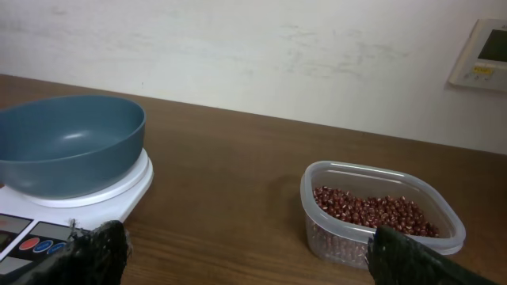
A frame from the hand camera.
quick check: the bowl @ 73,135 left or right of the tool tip Left, judging by the image.
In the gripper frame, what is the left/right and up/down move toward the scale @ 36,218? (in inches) It's 9.0 inches left and 4.5 inches down in the gripper's frame.
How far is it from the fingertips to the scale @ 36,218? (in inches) It measures 11.4 inches.
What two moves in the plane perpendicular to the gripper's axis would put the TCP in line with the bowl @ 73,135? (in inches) The in-plane displacement from the gripper axis to the bowl @ 73,135 amounts to 9.9 inches left and 2.7 inches down.
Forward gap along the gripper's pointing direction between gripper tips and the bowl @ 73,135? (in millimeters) Looks like 256 millimeters.
